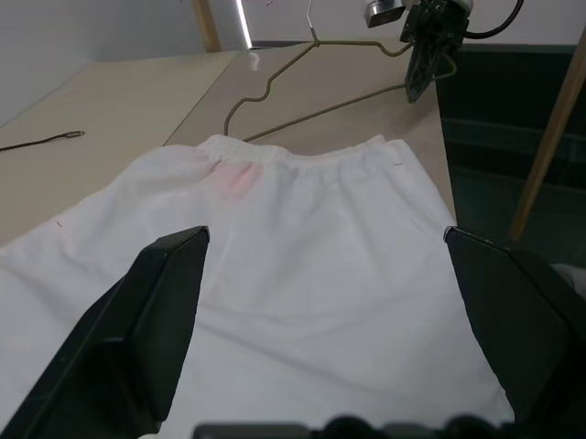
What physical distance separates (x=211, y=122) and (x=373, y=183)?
30.3 centimetres

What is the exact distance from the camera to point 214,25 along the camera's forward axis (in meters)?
0.82

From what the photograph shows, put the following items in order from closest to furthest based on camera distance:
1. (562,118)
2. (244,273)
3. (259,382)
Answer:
1. (259,382)
2. (244,273)
3. (562,118)

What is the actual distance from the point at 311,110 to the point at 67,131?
41.8cm

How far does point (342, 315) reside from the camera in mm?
272

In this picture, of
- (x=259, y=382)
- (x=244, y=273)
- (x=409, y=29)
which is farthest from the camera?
(x=409, y=29)

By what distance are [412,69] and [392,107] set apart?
0.302ft

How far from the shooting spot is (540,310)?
67 mm

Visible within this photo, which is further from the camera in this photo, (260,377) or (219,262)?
(219,262)

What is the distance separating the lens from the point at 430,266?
28.2 cm

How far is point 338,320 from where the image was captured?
0.27 meters

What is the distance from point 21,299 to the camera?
332 millimetres

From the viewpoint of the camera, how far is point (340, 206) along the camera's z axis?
35.7cm

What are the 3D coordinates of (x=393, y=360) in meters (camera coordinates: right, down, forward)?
(0.068, 0.095, 0.240)

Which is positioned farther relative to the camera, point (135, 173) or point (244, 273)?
point (135, 173)

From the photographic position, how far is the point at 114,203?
0.40 metres

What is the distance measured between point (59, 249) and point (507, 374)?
0.42 metres

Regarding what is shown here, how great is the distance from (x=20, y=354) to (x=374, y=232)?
12.24 inches

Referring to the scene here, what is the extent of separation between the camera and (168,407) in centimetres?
7.4

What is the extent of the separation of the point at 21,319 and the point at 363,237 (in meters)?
0.31

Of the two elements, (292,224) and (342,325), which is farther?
(292,224)

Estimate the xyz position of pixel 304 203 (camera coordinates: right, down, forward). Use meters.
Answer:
(0.013, -0.016, 0.366)

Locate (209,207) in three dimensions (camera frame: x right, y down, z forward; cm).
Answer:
(-8.7, -1.3, 38.3)
